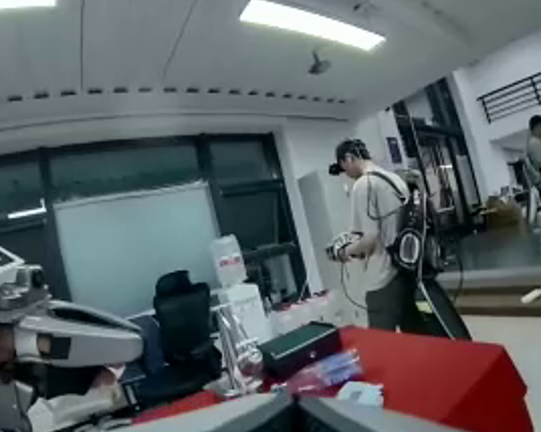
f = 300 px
Please verify whether the lens is less than 3 cm from pixel (340, 430). Answer in JSON.
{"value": false}

I'd like the distance from the camera to pixel (105, 49). [centimetres] Answer in JSON.
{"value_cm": 211}

What is the Euclidean distance between pixel (105, 49) and pixel (503, 15)? [centimetres] Answer in JSON.
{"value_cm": 375}

Looking at this photo, what's the depth of pixel (479, 53)? [centimetres] Answer in JSON.
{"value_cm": 277}

Estimate depth: pixel (370, 65). [centimetres] Answer in JSON.
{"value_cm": 330}

Now find how far pixel (370, 65) is from pixel (130, 204). [centimetres] Answer in JSON.
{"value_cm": 310}

From the camera, how far is pixel (130, 204)? [centimetres] Answer in JSON.
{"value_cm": 308}

Is pixel (79, 188) out past 210 cm from the camera? Answer in JSON.
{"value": true}

